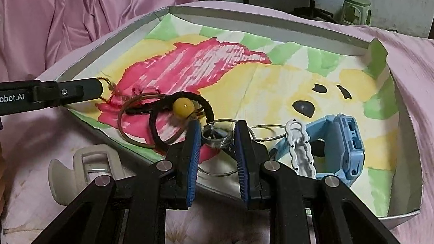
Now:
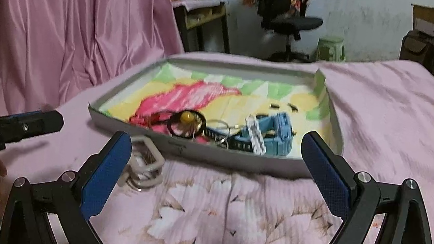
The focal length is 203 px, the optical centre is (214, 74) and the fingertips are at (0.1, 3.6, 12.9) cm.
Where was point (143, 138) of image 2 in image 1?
[107, 151]
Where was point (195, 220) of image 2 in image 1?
out of view
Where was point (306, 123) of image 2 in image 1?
[364, 122]
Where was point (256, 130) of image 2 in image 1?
[304, 151]
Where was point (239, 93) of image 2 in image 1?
[267, 61]
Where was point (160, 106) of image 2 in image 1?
[149, 80]
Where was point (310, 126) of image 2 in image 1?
[370, 129]
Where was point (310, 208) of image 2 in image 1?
out of view
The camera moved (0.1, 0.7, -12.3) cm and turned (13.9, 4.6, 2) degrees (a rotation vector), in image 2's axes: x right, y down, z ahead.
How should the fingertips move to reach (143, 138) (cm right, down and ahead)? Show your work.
Match in image 1: (107, 151)
Lens distortion: large, but it has little effect on this depth
With the camera's turn undone = (107, 151) rotated by (-13.9, -4.6, -2) degrees = (72, 226)
Parallax in y = 226 − 138 = 88 px
Pixels from centre = 226 − 74 = 152 px
Depth = (focal length × move down − pixels from centre × move ahead) ÷ parallax = (203 × 0.7 − 152 × (-12.3)) ÷ 88 = (142.1 − (-1869.6)) ÷ 88 = 2011.7 ÷ 88 = 22.9 cm
Right of the camera ≈ -8.7 cm
Down from the camera ≈ 7.8 cm
Offset = (right, down, depth) − fingertips = (-8.7, 7.8, 22.9) − (0.1, 3.6, 12.9) = (-8.8, 4.2, 10.0) cm
Between the fingers? no
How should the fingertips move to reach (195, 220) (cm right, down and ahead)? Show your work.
Match in image 1: out of view, so can't triangulate
Estimated depth ≈ 14.3 cm
Right of the camera ≈ -1.7 cm
Down from the camera ≈ 12.7 cm
Offset = (right, down, depth) − fingertips = (-1.7, 12.7, 14.3) − (0.1, 3.6, 12.9) = (-1.8, 9.1, 1.4) cm
Between the fingers? no
